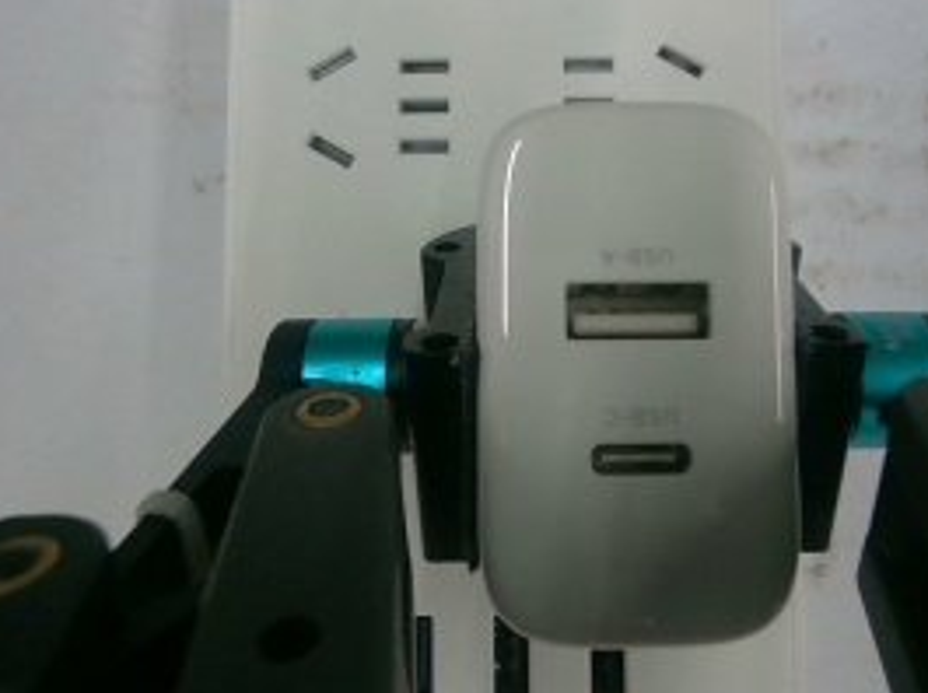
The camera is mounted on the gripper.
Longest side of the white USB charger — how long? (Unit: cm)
Approximately 5.8 cm
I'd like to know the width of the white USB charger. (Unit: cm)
Approximately 3.3 cm
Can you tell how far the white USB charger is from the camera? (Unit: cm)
Approximately 7.9 cm
